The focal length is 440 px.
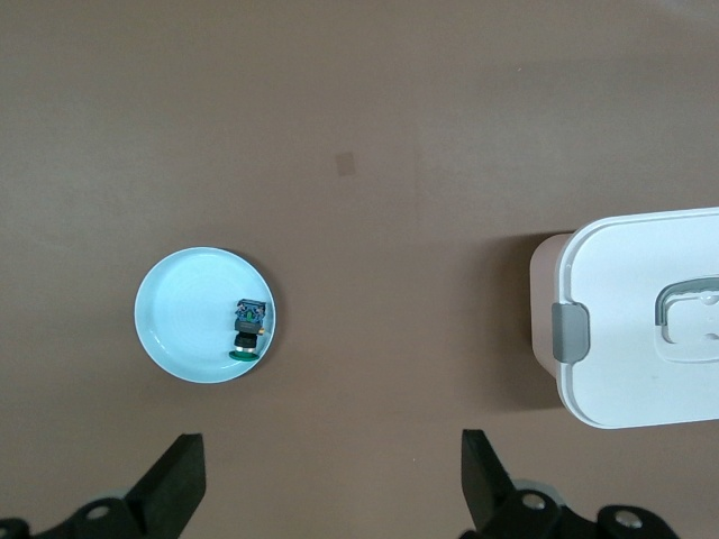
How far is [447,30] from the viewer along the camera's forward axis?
0.568 m

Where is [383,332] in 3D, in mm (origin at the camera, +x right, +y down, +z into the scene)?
(29, 82, 610)

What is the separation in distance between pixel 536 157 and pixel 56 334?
27.47 inches

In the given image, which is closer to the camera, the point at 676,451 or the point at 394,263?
the point at 394,263

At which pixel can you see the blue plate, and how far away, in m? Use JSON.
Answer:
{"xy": [185, 314], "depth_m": 0.590}

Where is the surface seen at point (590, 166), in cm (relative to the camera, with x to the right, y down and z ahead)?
(31.4, -14.9, 59.8)

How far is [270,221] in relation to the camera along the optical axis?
585mm

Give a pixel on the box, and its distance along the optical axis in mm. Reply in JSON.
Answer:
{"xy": [640, 326], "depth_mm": 466}

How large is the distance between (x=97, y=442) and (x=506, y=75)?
757mm

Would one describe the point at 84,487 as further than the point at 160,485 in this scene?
Yes

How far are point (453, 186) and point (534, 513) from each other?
20.84 inches

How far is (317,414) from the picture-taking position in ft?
2.027

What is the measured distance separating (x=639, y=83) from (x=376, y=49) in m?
0.361

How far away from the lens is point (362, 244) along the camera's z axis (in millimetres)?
595

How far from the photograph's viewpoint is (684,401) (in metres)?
0.477

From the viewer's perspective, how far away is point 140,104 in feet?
1.838

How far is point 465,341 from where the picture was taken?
61.7 centimetres

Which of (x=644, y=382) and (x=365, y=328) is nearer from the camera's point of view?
(x=644, y=382)

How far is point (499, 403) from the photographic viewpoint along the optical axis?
0.629 meters
